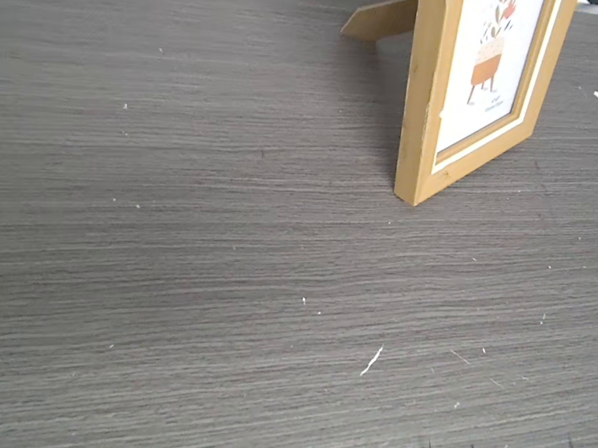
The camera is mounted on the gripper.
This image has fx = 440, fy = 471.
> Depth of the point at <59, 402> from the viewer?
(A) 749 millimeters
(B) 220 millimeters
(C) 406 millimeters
B
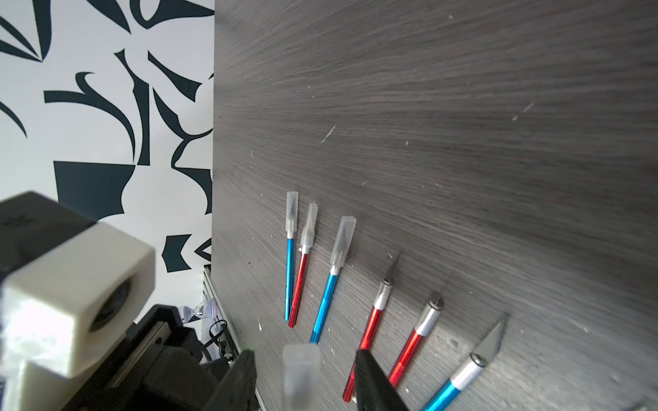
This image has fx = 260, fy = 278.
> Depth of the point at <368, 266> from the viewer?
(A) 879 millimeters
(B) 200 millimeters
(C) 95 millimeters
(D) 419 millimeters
B
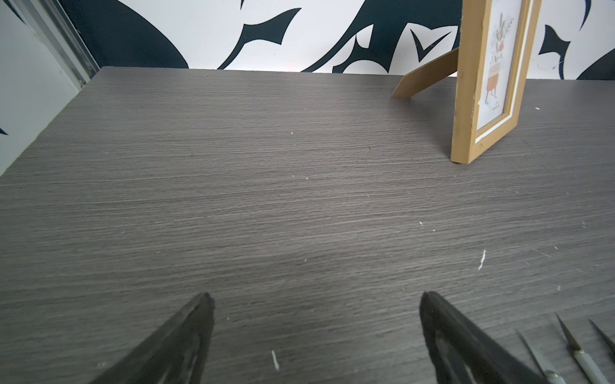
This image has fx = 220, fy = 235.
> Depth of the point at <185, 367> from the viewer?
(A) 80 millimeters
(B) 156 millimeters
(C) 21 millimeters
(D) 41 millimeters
A
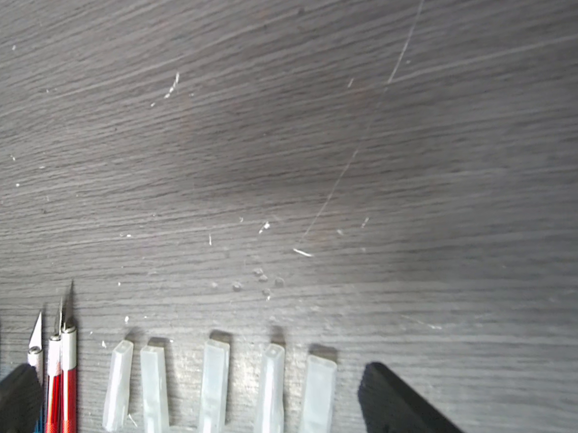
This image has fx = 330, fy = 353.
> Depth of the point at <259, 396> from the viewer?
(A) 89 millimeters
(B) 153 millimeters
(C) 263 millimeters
B
